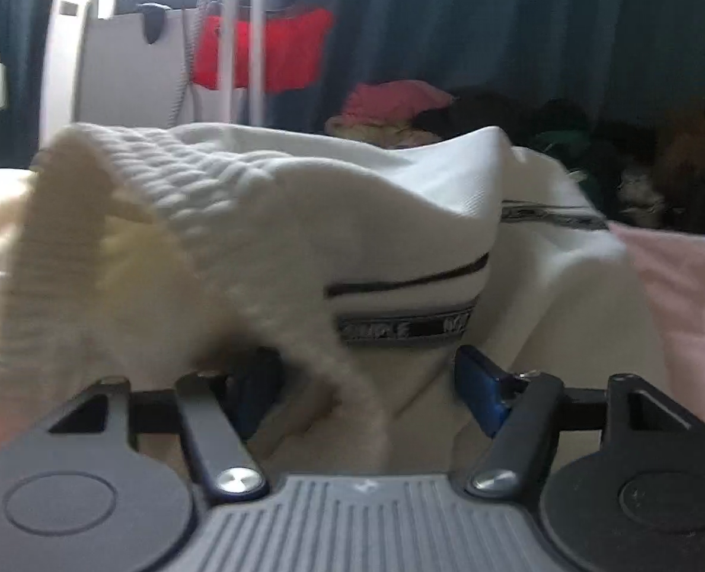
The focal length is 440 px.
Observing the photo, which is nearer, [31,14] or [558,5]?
[31,14]

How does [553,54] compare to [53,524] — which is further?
[553,54]

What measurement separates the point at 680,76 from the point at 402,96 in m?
1.104

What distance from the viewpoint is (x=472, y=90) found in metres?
1.273

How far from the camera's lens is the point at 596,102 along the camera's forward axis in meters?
1.248

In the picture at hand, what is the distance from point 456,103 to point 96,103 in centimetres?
132.2

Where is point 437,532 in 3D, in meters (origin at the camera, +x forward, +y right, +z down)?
(0.051, 0.011, 0.032)

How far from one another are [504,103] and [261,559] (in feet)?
4.277

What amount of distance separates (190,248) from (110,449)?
0.050 meters

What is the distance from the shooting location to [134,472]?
57 mm

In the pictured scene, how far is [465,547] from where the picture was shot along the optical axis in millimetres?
47

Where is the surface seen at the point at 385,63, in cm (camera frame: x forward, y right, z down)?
(125.3, 9.6, -69.2)

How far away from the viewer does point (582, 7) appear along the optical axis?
110.0 centimetres

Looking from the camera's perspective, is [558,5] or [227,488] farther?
[558,5]

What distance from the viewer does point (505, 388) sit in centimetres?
9.7

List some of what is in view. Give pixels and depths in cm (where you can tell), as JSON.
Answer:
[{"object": "tripod", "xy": [257, 40], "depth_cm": 85.0}, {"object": "crumpled cream knit garment", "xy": [302, 214]}, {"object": "red bag", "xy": [292, 50], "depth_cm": 88.9}]

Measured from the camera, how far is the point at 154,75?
4.461 feet

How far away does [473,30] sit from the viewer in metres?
1.180
